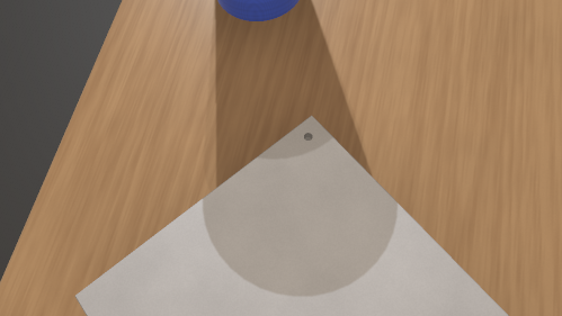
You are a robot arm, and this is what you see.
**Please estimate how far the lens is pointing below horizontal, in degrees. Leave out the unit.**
68

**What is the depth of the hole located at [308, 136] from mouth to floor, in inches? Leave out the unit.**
0.2

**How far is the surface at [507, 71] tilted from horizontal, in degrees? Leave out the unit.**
0

